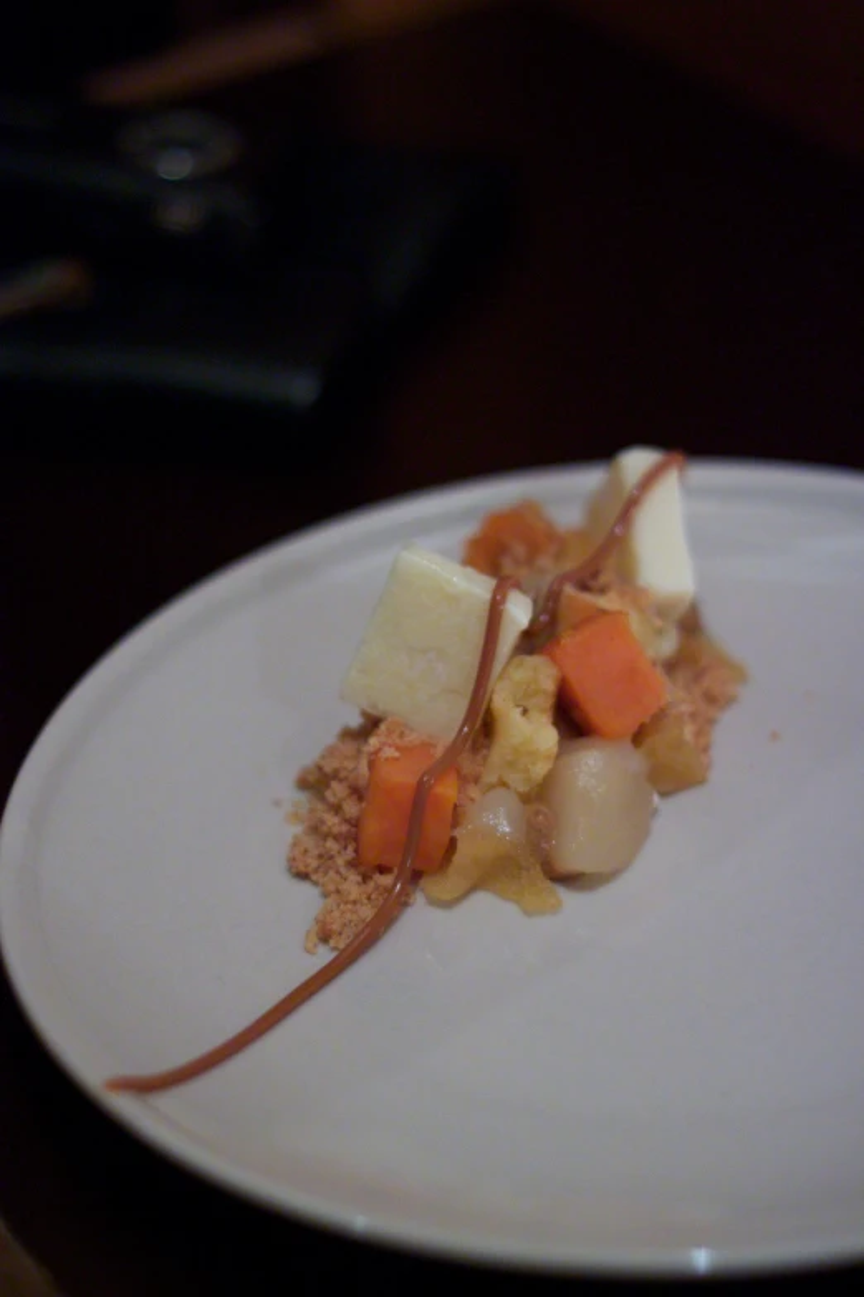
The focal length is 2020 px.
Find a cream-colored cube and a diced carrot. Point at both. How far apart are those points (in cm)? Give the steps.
Cream-colored cube: at (429, 642), depth ≈ 32.8 cm
Diced carrot: at (398, 809), depth ≈ 32.1 cm
Difference across the image ≈ 2.7 cm
Depth difference = 32.8 − 32.1 = 0.7 cm
Total distance = √(difference across the image² + depth difference²) = √(2.7² + 0.7²) = 2.8 cm
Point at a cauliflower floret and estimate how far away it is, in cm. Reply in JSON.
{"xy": [523, 723], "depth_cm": 32.5}
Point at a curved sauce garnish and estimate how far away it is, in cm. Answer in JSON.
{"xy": [417, 808], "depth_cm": 31.8}
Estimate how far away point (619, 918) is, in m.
0.319
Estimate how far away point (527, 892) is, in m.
0.322
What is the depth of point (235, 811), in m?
0.339
